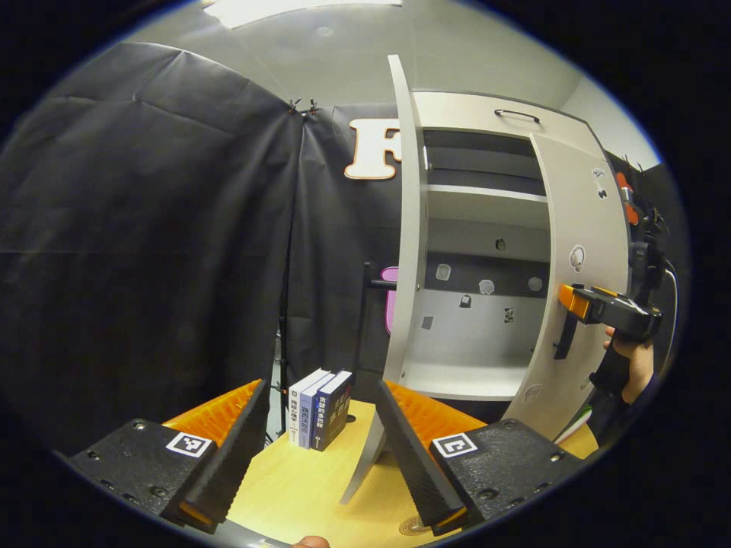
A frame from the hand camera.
**Of point (195, 278) and point (237, 189), which one is farther from the camera? Answer in a sentence.**
As for point (237, 189) and point (195, 278), the farther away is point (237, 189).

**Of point (518, 376) and point (452, 278), which one is farther from the camera? Answer in a sentence.**
As for point (452, 278) and point (518, 376), the farther away is point (452, 278).

**Of the white cabinet at pixel (485, 198) and point (374, 427), which one is farther from the camera? Answer in a sentence.**
As for point (374, 427) and the white cabinet at pixel (485, 198), the farther away is the white cabinet at pixel (485, 198).

**Of point (177, 234) and point (472, 333), which one is farther from the camera? Answer in a sentence.**
As for point (472, 333) and point (177, 234), the farther away is point (472, 333).

**Distance between point (452, 278) and the white cabinet at pixel (485, 198) please
Use centimetres. Answer in a sentence.**
From point (452, 278) to the white cabinet at pixel (485, 198) it is 30 cm.

**distance point (177, 234) and point (472, 333)
Use centimetres. Answer in a sentence.**
distance from point (177, 234) to point (472, 333) is roughly 81 cm

**dist point (195, 278) to point (518, 376) in centimetres? Answer in a sentence.**
The distance from point (195, 278) to point (518, 376) is 82 cm.

